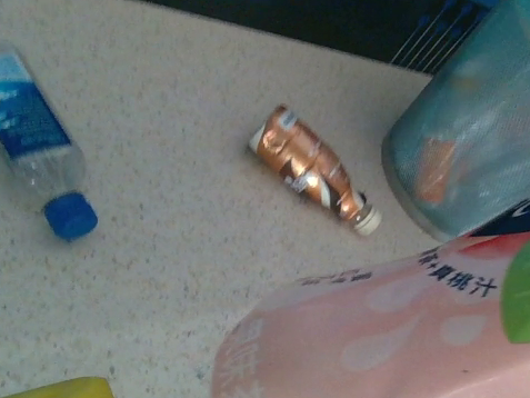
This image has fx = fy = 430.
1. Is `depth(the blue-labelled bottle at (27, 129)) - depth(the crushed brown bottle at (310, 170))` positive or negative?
Negative.
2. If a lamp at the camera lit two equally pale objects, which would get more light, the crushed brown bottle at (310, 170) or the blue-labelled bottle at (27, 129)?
The blue-labelled bottle.
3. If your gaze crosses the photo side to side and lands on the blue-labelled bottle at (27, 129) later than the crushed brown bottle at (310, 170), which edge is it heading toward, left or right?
Left.
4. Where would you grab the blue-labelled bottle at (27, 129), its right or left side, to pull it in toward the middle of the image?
Right.
